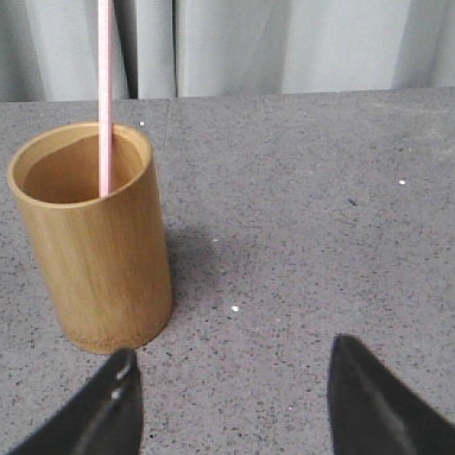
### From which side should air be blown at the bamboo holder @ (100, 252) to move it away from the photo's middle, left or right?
right

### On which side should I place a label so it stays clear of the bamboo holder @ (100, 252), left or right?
right

